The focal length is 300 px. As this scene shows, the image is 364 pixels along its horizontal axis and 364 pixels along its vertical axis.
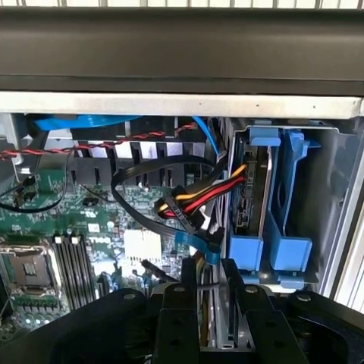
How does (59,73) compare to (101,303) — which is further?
(59,73)

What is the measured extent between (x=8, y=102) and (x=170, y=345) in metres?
0.143

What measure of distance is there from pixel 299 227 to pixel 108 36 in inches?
8.24

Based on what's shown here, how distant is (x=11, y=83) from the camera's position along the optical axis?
14.9 centimetres

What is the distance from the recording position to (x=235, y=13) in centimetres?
13.6

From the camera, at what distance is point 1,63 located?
0.144m

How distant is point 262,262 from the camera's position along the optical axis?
8.72 inches

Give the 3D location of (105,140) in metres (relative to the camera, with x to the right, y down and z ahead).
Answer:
(-0.058, -0.031, 0.227)

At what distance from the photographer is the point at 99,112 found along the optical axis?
0.153 metres

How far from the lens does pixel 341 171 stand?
0.617 feet

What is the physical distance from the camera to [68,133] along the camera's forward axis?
0.760 feet

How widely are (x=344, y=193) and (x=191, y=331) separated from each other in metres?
0.144

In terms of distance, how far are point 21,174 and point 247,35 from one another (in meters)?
0.149

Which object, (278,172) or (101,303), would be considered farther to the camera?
(278,172)

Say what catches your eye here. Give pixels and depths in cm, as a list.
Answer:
- dark drive (253, 193): 18.3 cm

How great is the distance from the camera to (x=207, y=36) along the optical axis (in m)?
0.135

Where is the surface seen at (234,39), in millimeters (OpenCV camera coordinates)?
(24, -65, 135)

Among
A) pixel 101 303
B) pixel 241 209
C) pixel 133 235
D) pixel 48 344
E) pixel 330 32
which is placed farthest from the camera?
pixel 133 235
